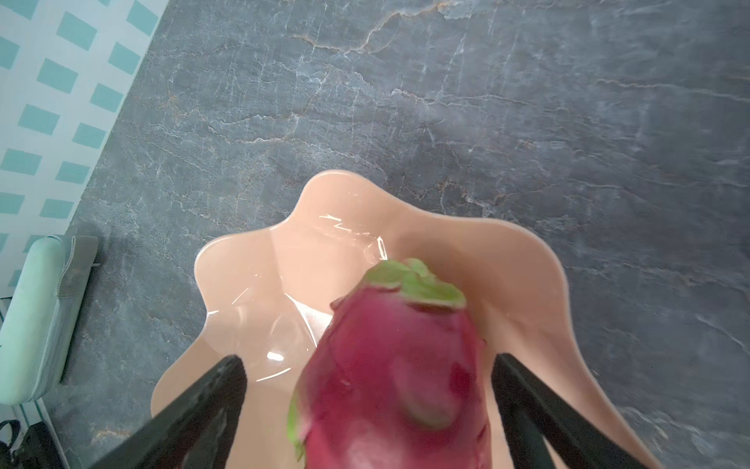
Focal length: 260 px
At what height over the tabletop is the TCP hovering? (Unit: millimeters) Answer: 95 mm
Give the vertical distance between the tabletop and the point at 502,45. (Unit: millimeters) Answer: 0 mm
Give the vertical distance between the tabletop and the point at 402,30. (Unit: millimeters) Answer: 0 mm
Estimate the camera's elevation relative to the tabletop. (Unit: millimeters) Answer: 187 mm
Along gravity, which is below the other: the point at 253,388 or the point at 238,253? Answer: the point at 253,388
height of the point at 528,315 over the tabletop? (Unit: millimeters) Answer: 51 mm
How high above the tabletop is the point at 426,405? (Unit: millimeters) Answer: 90 mm
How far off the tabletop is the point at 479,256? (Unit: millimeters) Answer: 55 mm
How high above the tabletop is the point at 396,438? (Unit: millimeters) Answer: 97 mm
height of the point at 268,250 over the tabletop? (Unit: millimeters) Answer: 42 mm
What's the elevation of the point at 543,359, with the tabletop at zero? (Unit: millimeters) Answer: 47 mm
